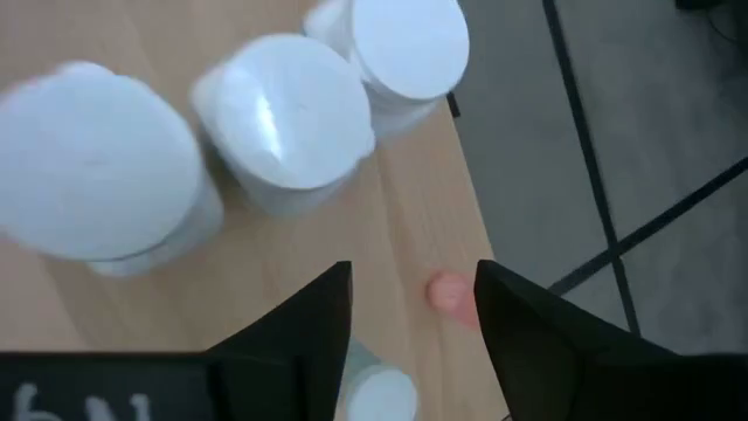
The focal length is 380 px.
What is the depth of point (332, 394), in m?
0.083
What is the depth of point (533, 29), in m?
1.396
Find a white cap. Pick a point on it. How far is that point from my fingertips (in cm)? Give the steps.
Where the fingertips would meet: at (415, 278), depth ≈ 10.9 cm
White cap: at (102, 161), depth ≈ 7.8 cm
Forward = object depth − fingertip depth = 7.8 − 10.9 = -3.1 cm
Right of the fingertips ≈ -6.8 cm
Down from the fingertips ≈ -2.9 cm
Distance = √(forward² + right² + down²) = √((-3.1)² + (-6.8)² + (-2.9)²) = 8.0 cm
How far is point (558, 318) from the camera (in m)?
0.070
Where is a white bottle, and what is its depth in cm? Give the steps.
Location: (278, 99)
Opposite edges: (226, 161), (357, 76)
Apparent span = √((357 − 226)² + (161 − 76)²) = 156 px
Actual span ≈ 4.2 cm
Depth = focal length × actual span ÷ apparent span = 380 × 4.2 ÷ 156 = 10.2 cm
